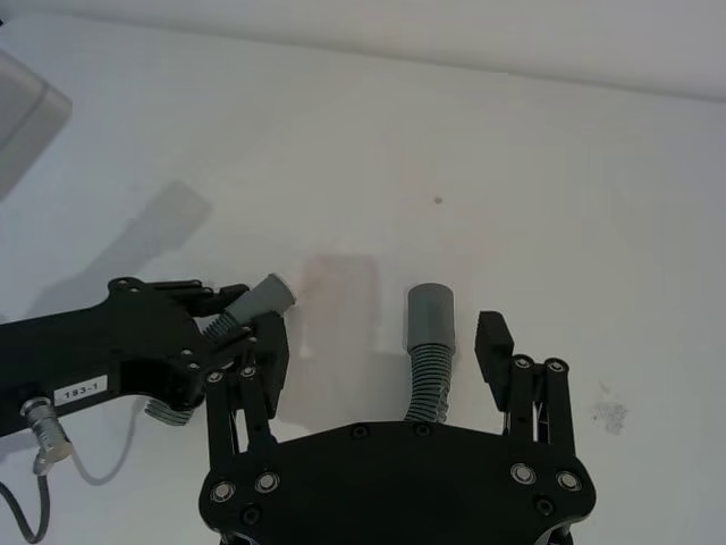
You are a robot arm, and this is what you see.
closer to camera (the point at <592, 266> vs the point at <649, 418>) = point at <649, 418>
less depth (the point at <650, 388> vs the point at <397, 38>) = point at <650, 388>
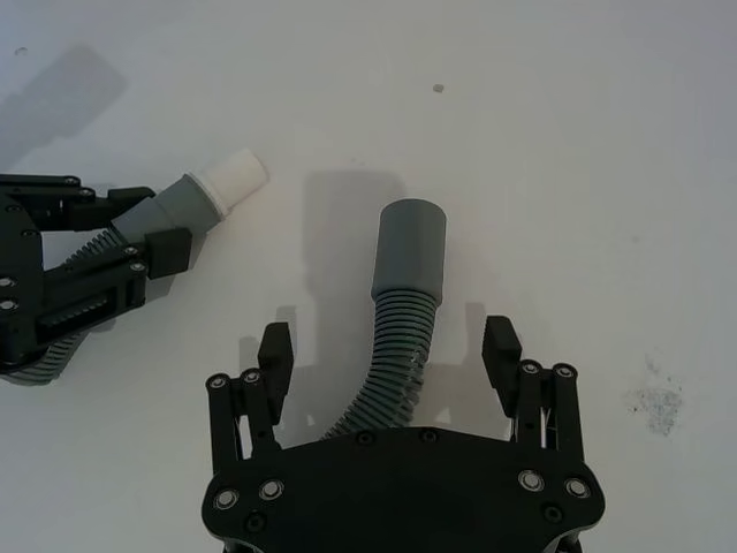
closer to camera (the point at <585, 502> vs the point at <618, 483>) = point at <585, 502>
less depth (the point at <160, 157> vs the point at <100, 493>) = point at <100, 493>
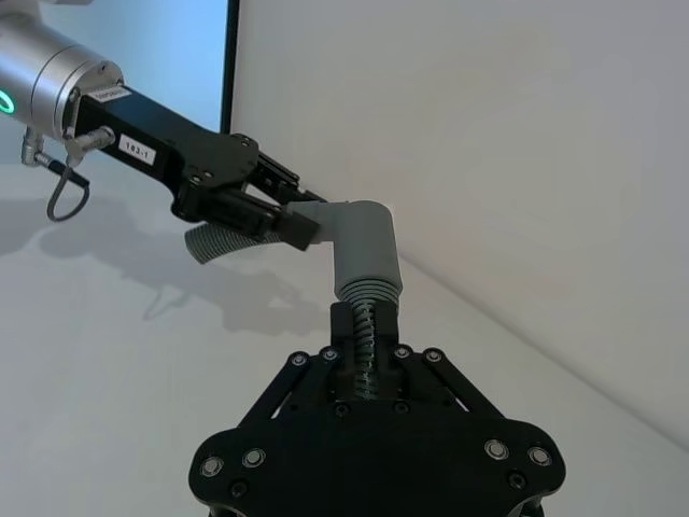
closer to camera (the point at <632, 315> vs the point at <379, 486>) = point at <379, 486>
less depth (the point at <83, 434> vs the point at <296, 266>) = point at <83, 434>
